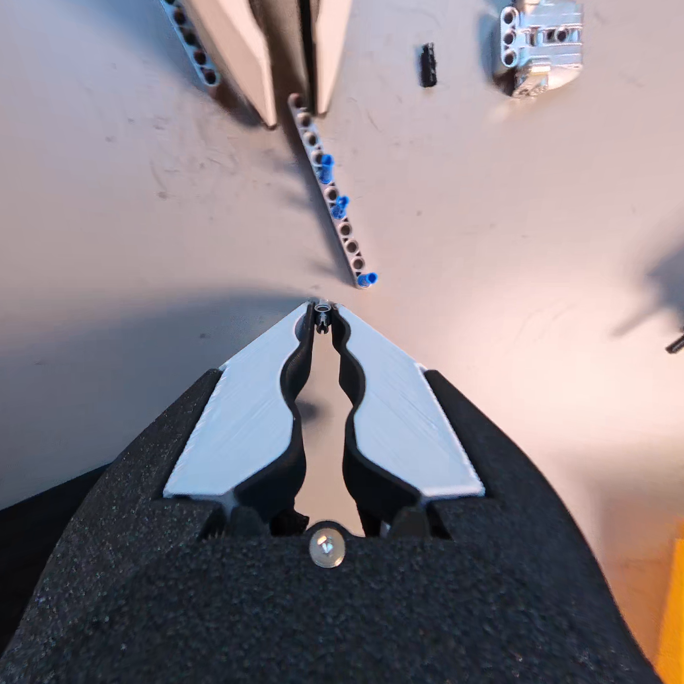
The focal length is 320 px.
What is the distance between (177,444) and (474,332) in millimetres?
143

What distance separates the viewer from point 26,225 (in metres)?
0.13

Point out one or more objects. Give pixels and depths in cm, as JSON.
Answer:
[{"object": "held beam", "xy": [329, 192], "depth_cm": 14.6}, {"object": "black pin", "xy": [427, 65], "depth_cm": 14.4}, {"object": "small grey pin", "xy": [322, 317], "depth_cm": 14.0}]

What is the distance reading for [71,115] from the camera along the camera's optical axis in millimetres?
132

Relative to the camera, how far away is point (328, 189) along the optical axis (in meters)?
0.14

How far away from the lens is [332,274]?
0.505 feet

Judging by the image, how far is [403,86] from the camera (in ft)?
0.48

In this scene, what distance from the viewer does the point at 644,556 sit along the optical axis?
194mm

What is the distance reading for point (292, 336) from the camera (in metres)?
0.11

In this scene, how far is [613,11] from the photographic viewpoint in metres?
0.15

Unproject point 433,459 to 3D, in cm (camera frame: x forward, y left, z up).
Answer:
(7.2, -2.0, -2.6)

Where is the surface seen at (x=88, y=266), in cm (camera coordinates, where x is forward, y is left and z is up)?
(14.0, 11.5, 3.4)

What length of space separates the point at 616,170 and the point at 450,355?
0.12 metres

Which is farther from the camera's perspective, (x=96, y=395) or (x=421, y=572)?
(x=96, y=395)

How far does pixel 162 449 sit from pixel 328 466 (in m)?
0.11

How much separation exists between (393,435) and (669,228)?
0.645 ft

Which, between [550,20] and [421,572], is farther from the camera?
[550,20]
